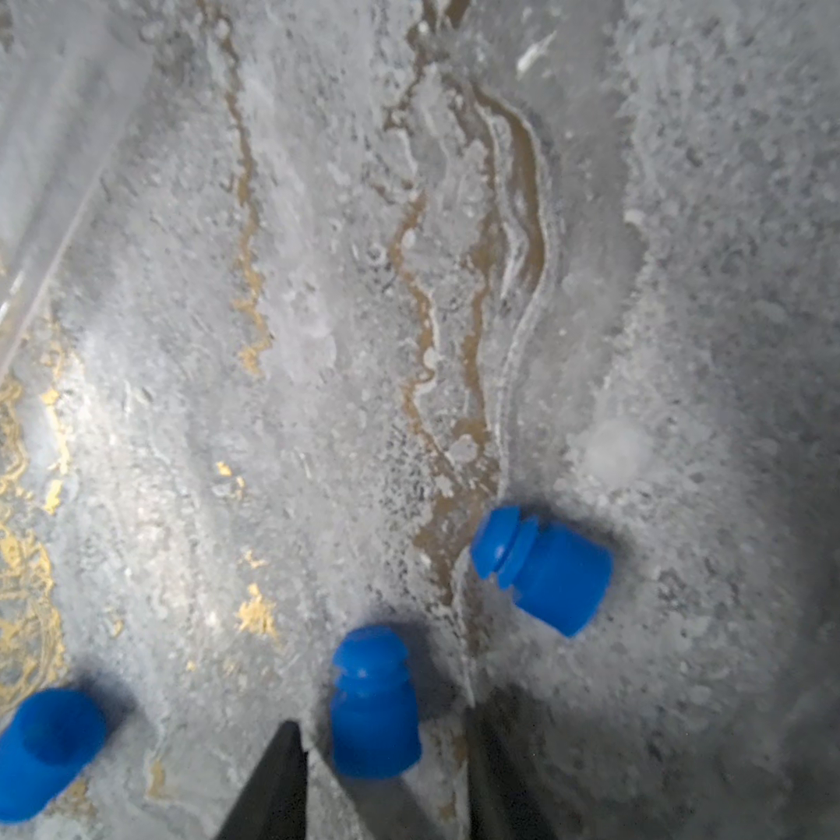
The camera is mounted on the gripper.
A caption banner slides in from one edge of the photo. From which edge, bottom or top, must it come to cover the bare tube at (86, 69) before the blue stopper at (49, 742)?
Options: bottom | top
top
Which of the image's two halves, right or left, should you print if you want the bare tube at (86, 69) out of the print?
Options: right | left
right
